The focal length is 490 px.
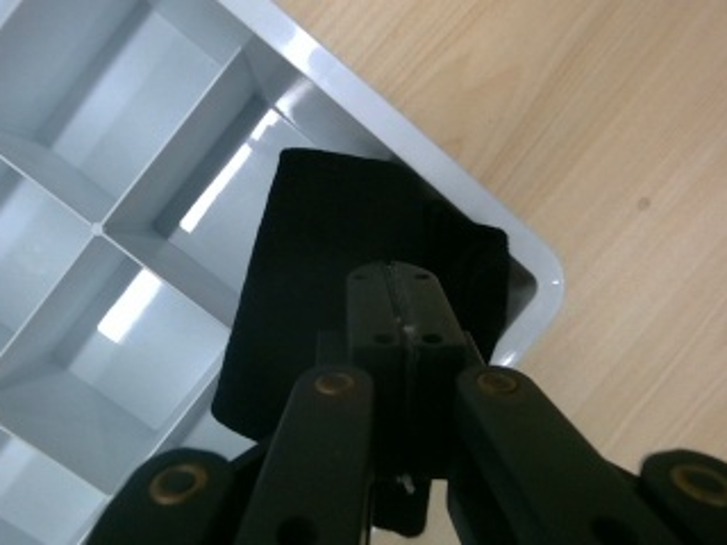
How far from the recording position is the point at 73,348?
8.22 inches

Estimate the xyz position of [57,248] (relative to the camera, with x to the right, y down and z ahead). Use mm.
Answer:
(-131, -10, 204)

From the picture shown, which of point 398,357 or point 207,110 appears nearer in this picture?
point 398,357

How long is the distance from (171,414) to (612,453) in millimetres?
214

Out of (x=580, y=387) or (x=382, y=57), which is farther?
(x=580, y=387)

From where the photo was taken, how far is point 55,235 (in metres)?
0.203

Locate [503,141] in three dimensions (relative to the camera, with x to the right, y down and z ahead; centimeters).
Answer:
(6.2, -5.9, 22.4)

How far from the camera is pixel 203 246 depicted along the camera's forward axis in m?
0.211

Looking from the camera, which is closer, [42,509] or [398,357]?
[398,357]

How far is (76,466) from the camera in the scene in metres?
0.165

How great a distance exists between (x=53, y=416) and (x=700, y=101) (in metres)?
0.309

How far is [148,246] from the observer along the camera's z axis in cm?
18.0

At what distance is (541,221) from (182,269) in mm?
159

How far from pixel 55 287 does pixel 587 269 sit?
221 millimetres

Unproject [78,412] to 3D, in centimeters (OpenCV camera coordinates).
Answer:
(-11.4, 5.6, 19.1)

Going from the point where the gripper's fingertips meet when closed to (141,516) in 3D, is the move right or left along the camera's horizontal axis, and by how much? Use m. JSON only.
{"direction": "left", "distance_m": 0.027}

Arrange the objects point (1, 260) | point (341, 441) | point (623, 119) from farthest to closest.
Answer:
point (623, 119) > point (1, 260) > point (341, 441)

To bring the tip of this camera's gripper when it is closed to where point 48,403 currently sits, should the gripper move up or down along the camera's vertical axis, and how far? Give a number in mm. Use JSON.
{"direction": "down", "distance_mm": 43}

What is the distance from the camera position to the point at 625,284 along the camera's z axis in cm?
24.0

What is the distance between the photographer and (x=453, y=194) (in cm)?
13.4

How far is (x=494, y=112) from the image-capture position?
0.222 meters

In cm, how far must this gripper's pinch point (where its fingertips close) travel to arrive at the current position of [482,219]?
4.3

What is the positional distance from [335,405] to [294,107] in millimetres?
142

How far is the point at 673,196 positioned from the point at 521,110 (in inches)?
3.36

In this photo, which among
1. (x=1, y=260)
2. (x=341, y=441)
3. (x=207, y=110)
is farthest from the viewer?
(x=1, y=260)

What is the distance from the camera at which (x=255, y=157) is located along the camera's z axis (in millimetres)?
209

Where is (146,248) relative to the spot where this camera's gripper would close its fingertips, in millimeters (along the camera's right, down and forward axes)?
(-84, -16, 62)
